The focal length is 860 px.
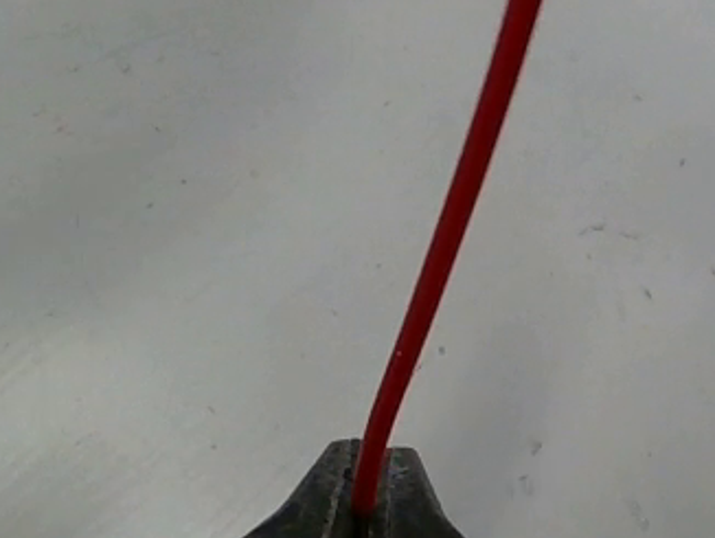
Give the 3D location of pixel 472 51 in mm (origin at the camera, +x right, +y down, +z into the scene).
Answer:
(47, -87, 357)

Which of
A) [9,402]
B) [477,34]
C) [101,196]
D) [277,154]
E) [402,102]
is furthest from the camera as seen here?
[477,34]

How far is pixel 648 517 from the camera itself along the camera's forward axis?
0.309 metres

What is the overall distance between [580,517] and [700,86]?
9.86 inches

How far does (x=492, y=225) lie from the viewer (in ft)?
1.066

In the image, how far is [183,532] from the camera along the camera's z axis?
22.3 centimetres

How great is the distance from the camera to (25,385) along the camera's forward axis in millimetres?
219

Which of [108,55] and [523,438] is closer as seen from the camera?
[108,55]

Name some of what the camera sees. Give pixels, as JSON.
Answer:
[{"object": "cord", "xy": [477, 163]}]

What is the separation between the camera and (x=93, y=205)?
0.812ft

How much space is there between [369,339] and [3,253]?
4.33 inches

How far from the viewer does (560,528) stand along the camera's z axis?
28.7 centimetres

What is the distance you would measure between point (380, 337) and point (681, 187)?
19.4 centimetres

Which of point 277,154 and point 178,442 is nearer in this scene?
point 178,442

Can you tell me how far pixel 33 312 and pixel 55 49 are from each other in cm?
8.2

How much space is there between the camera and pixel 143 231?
252mm

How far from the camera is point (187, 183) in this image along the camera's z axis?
266mm

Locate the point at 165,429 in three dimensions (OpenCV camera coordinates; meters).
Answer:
(-0.052, 0.043, 0.232)
